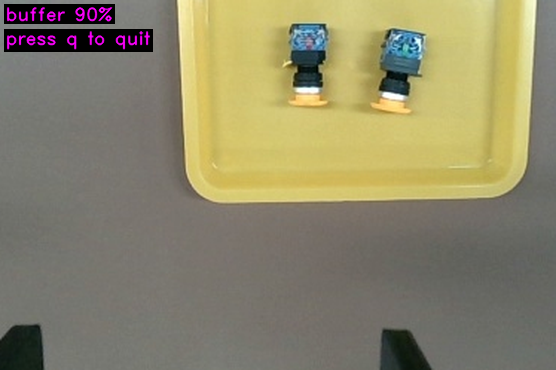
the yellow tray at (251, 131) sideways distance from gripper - 1.2cm right
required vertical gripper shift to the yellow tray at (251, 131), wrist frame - 1.2cm up
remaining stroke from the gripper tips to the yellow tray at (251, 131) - 42.5cm
